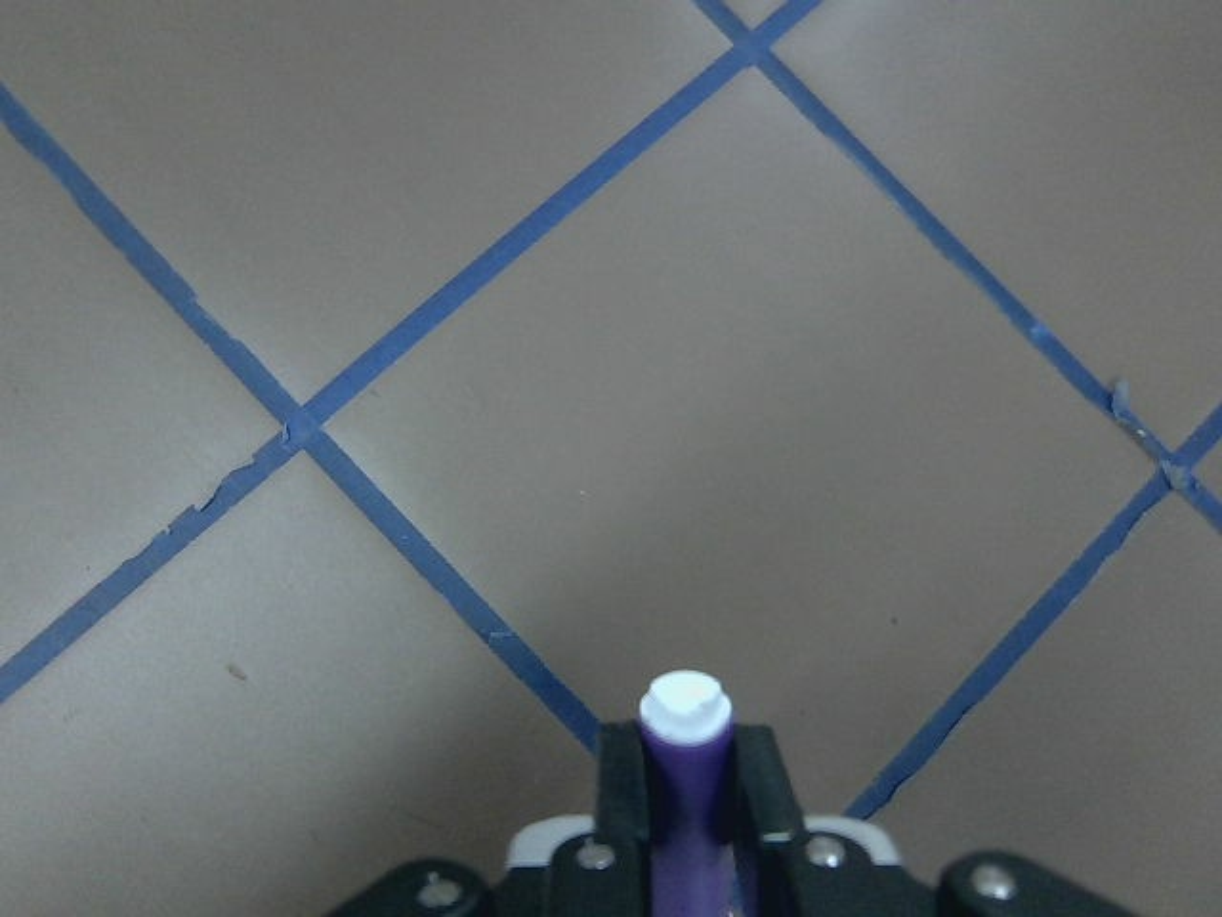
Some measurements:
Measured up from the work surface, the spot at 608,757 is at 18 cm.
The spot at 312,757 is 0 cm above the work surface.
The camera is 33 cm above the work surface.
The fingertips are 16 cm off the work surface.
